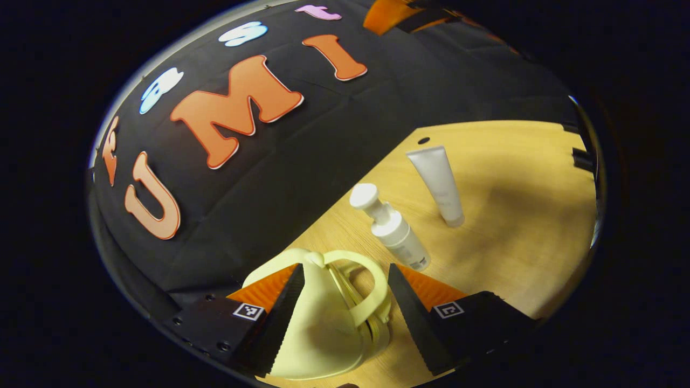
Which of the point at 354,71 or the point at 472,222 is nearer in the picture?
the point at 472,222

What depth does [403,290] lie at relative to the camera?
98mm

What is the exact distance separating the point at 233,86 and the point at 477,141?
78.5 cm

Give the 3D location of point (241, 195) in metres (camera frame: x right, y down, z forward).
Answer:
(-0.336, -0.002, 0.485)

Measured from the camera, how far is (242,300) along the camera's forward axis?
0.072m

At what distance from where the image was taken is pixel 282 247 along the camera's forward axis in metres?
0.586

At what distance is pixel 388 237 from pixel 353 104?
576mm

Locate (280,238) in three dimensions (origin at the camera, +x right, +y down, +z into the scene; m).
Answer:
(-0.234, 0.176, 0.577)

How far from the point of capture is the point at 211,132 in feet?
1.234

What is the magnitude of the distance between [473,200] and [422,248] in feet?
0.555

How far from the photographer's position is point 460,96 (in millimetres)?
425

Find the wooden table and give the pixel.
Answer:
(517, 215)

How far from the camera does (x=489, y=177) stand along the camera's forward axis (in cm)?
26.6

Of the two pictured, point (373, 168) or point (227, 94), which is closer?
point (227, 94)

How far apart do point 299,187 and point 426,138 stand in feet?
1.712

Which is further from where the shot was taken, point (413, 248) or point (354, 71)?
point (354, 71)

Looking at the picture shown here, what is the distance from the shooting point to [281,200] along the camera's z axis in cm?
55.0

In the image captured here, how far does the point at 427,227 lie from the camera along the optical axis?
30.0 centimetres
